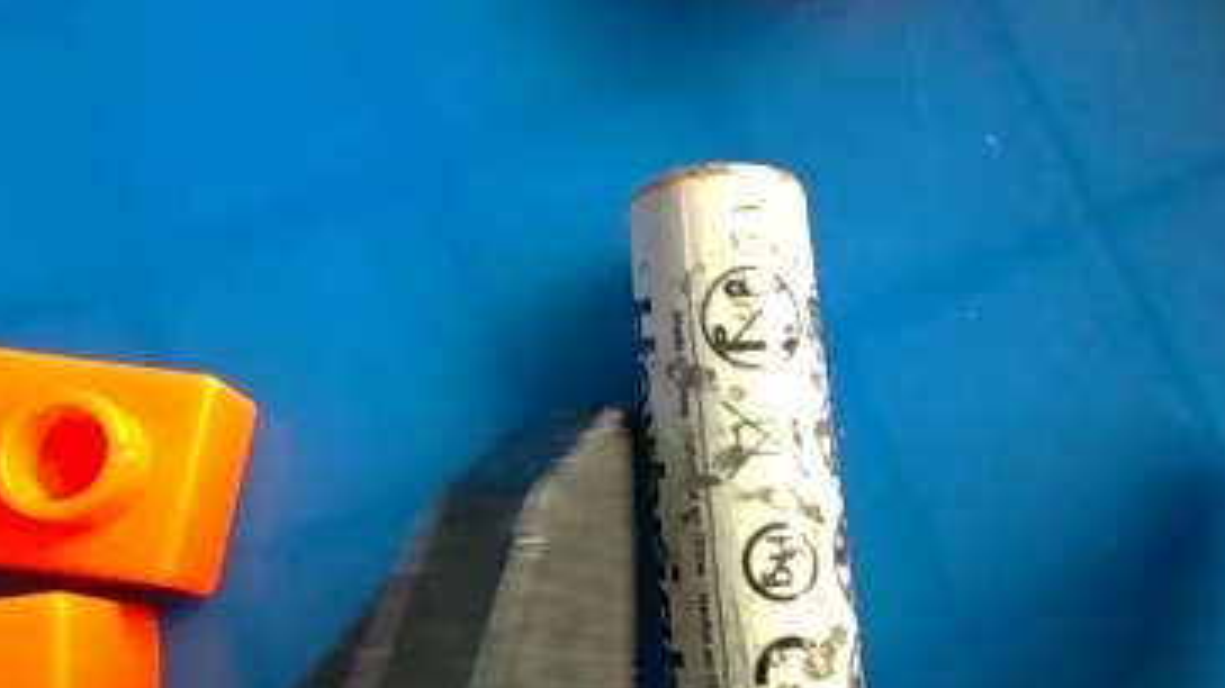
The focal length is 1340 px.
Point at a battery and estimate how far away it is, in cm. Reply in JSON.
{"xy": [750, 500], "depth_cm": 9.6}
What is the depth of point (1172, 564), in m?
0.110
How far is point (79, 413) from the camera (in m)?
0.099
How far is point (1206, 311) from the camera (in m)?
0.116
